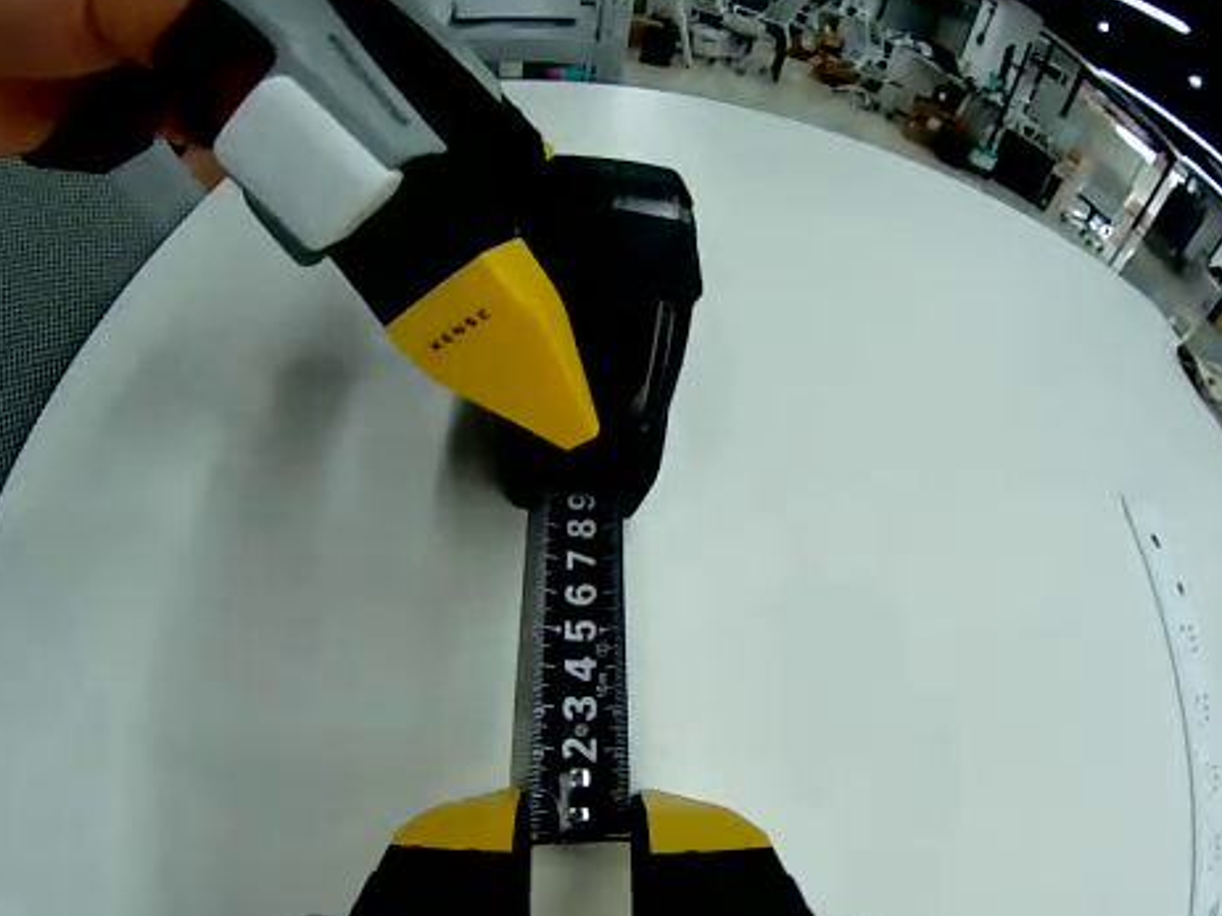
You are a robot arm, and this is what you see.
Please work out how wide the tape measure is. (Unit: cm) 2.3
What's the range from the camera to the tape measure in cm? 11.8
